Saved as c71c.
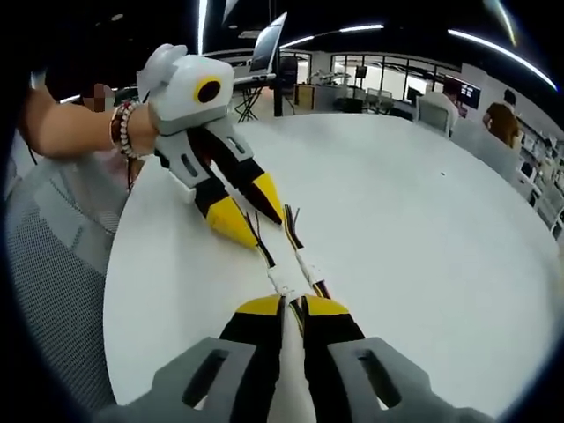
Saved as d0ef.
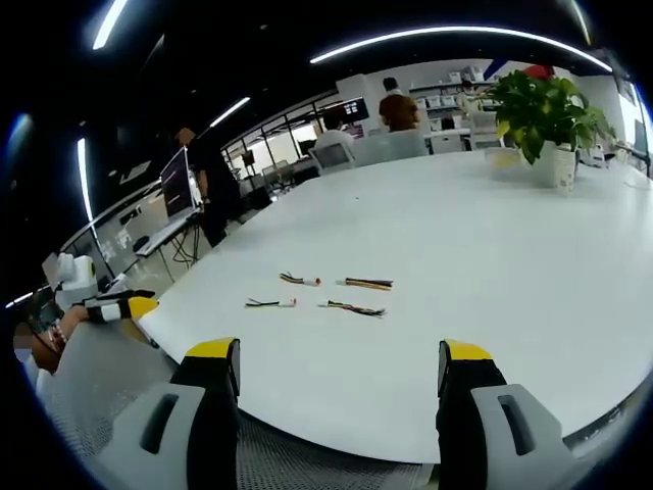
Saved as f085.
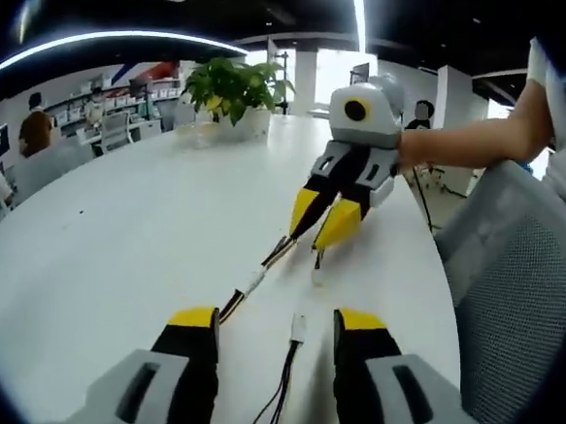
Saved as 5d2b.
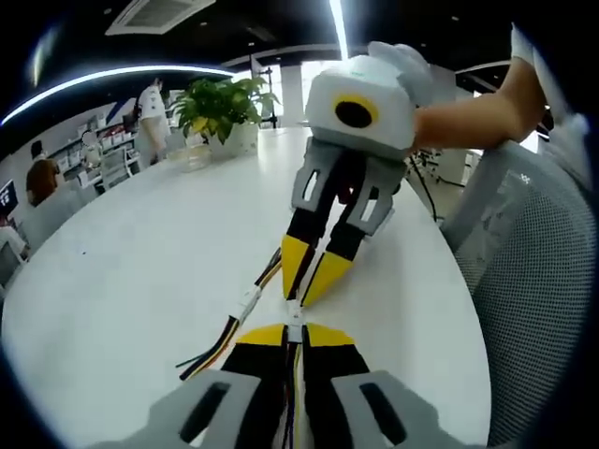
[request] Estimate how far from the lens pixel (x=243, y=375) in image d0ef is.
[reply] Measured from the camera, pixel (x=243, y=375) in image d0ef is 20.8cm away.
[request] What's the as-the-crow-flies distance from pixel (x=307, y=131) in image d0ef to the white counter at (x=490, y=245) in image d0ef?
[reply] The distance of pixel (x=307, y=131) in image d0ef from the white counter at (x=490, y=245) in image d0ef is about 627.5cm.
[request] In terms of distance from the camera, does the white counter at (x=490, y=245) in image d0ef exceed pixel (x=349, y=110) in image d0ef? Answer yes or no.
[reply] No.
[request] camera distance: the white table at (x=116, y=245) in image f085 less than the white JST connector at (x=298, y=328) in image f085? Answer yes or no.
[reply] No.
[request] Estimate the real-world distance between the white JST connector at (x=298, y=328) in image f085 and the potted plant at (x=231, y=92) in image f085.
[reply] The white JST connector at (x=298, y=328) in image f085 and the potted plant at (x=231, y=92) in image f085 sit about 65.3cm from each other.
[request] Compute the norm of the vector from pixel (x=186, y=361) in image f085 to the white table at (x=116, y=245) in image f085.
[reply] From pixel (x=186, y=361) in image f085 to the white table at (x=116, y=245) in image f085 it is 23.7cm.
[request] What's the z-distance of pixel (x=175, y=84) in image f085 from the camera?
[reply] The distance from the camera to pixel (x=175, y=84) in image f085 is 461.6cm.
